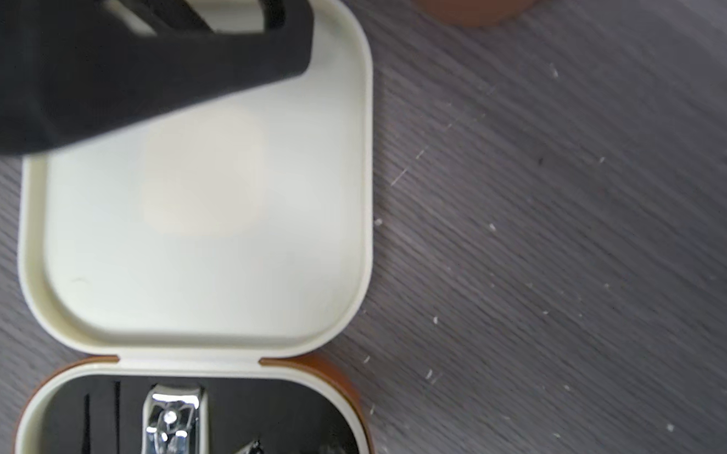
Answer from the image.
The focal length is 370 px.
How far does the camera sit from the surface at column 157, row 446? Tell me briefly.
Around 3.8 inches.
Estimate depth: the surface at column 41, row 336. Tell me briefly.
4.4 inches.
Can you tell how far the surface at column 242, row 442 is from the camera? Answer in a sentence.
It's about 4.1 inches away.
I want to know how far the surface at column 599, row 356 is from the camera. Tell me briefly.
Around 4.9 inches.
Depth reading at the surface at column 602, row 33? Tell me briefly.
Close to 5.0 inches.
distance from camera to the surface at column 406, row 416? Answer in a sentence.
It's roughly 4.8 inches from the lens.
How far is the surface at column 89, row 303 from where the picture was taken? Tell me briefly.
Close to 4.4 inches.
